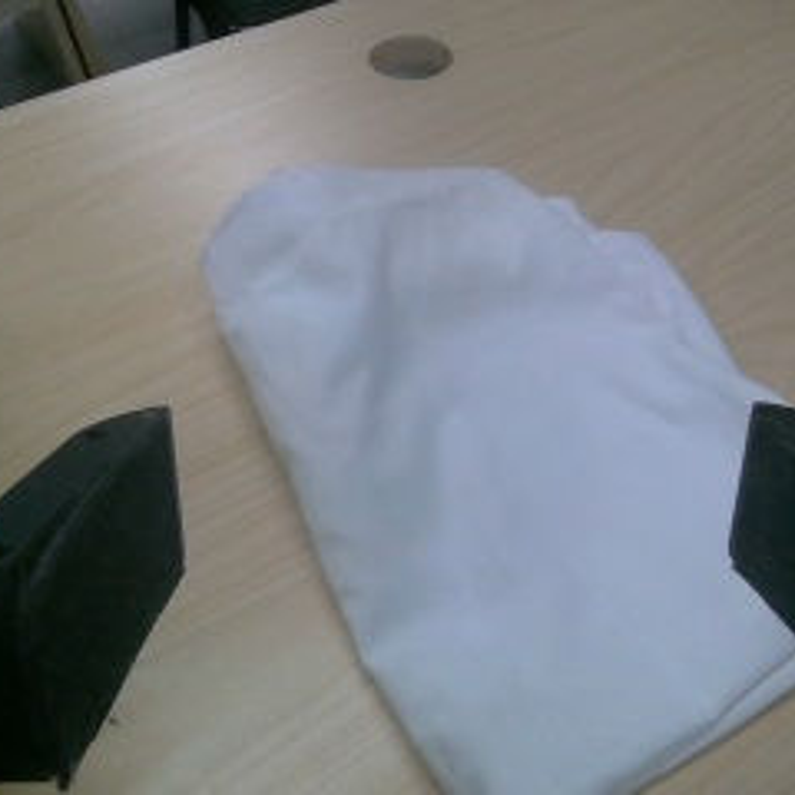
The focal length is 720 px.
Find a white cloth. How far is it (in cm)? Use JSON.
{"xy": [501, 389], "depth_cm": 25.9}
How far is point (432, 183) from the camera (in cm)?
29.0
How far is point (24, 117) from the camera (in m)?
0.40
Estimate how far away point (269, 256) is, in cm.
26.3
